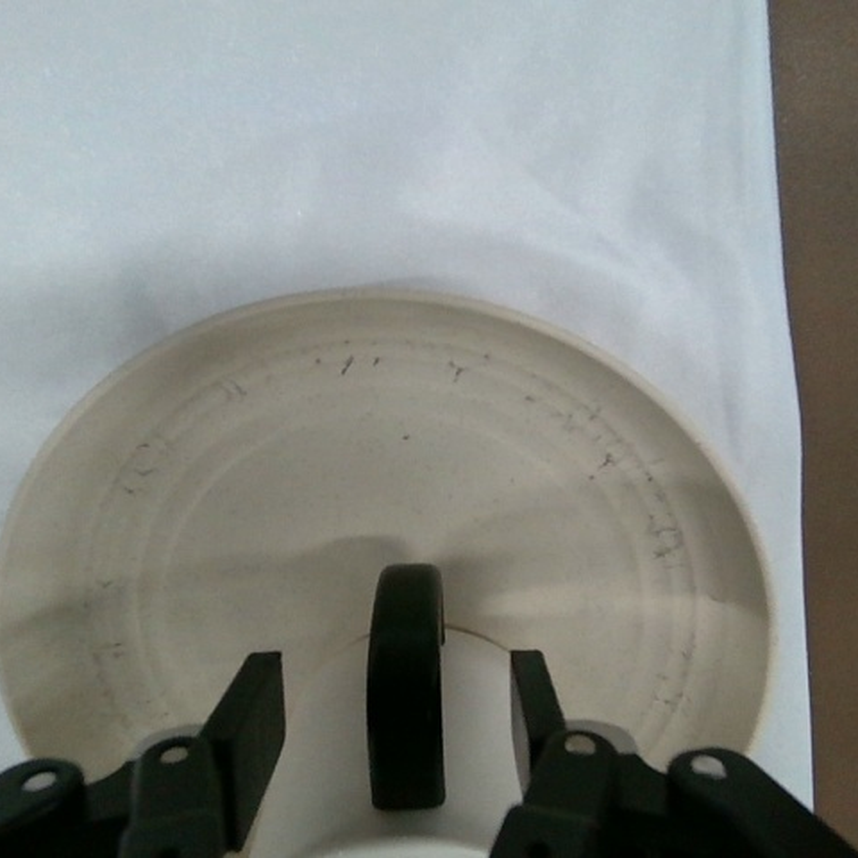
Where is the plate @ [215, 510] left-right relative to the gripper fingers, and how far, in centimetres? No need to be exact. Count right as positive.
-6
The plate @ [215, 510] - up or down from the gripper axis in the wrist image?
up
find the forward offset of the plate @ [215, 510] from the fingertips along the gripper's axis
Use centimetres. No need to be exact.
6
